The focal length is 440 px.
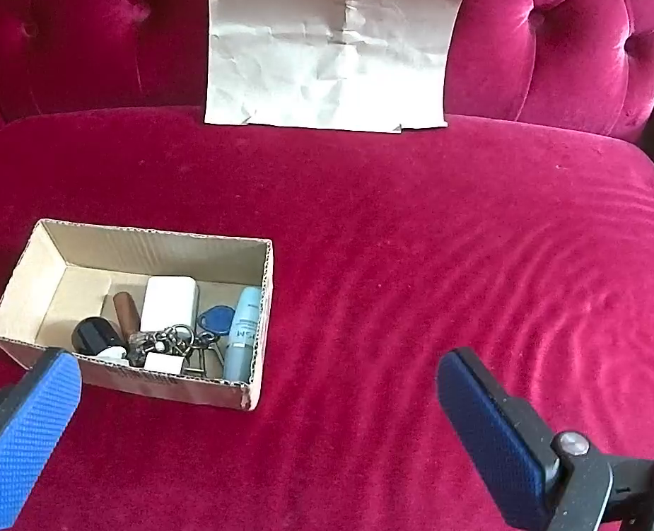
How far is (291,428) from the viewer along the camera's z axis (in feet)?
1.028

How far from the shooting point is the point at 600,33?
1.519ft

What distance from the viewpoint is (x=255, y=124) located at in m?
0.503

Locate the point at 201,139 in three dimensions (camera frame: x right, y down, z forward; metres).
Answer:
(-0.148, -0.149, 0.483)

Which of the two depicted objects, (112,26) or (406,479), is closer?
(406,479)

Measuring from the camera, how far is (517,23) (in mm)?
471

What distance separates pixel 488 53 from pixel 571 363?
0.391 metres

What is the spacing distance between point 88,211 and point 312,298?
0.254 metres

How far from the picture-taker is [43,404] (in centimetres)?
8.3

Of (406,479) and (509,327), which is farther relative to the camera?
(509,327)

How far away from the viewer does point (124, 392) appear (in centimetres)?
31.0

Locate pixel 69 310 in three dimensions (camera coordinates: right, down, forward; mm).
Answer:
(-229, 45, 341)

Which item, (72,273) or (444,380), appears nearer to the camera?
(444,380)

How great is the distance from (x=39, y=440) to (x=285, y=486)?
24.3 centimetres

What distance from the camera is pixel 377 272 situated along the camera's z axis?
15.57 inches

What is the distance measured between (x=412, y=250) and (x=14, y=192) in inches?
18.06

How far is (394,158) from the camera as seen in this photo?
1.584 ft

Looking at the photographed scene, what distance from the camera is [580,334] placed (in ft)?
1.225

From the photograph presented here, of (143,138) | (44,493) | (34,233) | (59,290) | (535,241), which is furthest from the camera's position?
(143,138)

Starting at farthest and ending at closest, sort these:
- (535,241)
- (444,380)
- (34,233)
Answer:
(535,241), (34,233), (444,380)

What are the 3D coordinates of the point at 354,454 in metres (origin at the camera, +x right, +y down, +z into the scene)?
(0.024, 0.142, 0.305)

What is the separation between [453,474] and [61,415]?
29.3 cm

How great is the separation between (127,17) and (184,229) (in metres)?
0.311
